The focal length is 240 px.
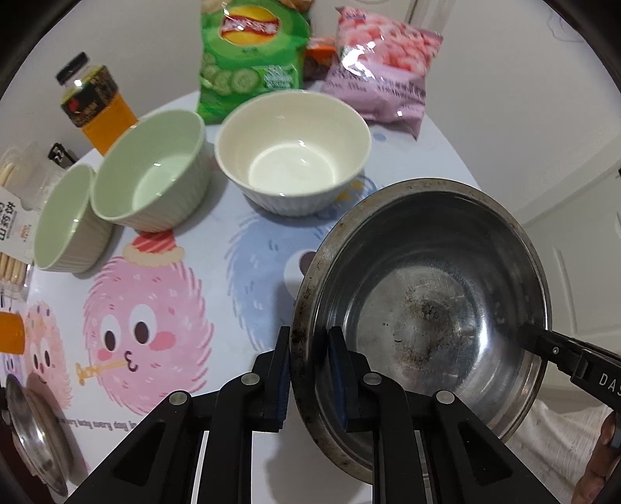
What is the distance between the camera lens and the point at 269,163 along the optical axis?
0.245m

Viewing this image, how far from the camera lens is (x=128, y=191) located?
22.3cm

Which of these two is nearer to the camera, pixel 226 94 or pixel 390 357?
pixel 390 357

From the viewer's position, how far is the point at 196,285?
0.211 meters

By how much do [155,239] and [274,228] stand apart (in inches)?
5.28

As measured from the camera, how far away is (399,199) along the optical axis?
116mm

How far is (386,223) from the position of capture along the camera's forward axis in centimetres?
12.6

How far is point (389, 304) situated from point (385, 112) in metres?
0.247

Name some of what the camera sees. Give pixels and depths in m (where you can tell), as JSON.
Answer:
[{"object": "green bowl", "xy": [151, 171], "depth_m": 0.240}, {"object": "cartoon-printed table", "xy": [186, 271], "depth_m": 0.214}, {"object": "green chip bag", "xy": [248, 58]}, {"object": "scuffed steel bowl", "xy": [427, 302], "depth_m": 0.157}, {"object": "cream ribbed bowl", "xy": [293, 155], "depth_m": 0.249}, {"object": "shiny steel plate", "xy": [35, 438]}]

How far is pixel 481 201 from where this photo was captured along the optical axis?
0.371 ft

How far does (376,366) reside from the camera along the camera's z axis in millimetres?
151

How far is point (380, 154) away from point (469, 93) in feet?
1.296

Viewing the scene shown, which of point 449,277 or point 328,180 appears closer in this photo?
point 449,277

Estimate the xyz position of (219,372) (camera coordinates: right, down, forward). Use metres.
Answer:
(-0.085, 0.094, 0.194)

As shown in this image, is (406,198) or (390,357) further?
(390,357)

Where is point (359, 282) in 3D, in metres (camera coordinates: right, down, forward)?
(0.030, 0.008, 0.147)

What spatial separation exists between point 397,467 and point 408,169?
0.944 ft

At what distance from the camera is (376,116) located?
25.9 centimetres
